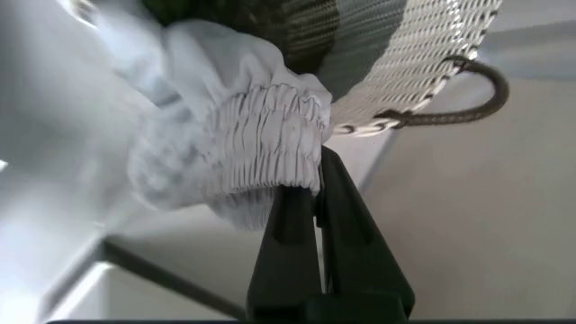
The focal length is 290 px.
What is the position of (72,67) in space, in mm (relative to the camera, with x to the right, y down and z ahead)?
(-372, -164, 505)

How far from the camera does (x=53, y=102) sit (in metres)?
0.502

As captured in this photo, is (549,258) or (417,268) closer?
(549,258)

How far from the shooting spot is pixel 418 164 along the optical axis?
0.877 m

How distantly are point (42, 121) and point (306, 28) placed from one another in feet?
1.736

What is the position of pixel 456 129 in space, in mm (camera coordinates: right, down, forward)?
(517, -97, 866)

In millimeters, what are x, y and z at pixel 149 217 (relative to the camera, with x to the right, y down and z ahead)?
(-293, 122, 629)

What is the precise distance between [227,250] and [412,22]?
2.107ft

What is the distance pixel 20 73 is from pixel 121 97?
0.483 feet

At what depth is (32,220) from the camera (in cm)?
52.5

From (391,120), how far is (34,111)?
1.881ft

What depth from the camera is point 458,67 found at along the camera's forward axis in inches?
12.82

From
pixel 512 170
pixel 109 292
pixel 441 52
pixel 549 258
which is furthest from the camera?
pixel 512 170

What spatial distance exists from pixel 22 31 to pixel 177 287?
1.905 feet

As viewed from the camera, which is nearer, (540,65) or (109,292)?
(109,292)

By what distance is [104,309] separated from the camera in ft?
1.619

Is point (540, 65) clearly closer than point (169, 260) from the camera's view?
No

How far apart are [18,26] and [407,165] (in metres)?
0.941

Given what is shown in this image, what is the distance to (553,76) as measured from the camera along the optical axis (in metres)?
0.811

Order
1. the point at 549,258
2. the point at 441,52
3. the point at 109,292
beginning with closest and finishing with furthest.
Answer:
the point at 441,52 → the point at 109,292 → the point at 549,258

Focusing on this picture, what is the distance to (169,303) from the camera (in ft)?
1.853

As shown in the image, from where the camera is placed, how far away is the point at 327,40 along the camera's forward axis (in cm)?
59.5

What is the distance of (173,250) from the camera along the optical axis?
2.211 feet
